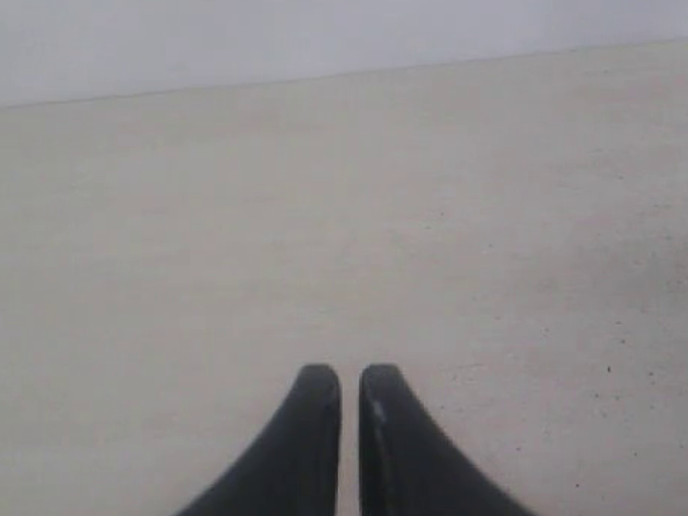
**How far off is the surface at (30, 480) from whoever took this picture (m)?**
0.30

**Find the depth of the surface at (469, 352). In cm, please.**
32

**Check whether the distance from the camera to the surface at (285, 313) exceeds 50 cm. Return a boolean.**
False

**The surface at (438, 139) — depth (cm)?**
47

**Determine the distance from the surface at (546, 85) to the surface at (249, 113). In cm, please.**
21

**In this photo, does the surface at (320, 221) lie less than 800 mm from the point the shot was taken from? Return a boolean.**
True

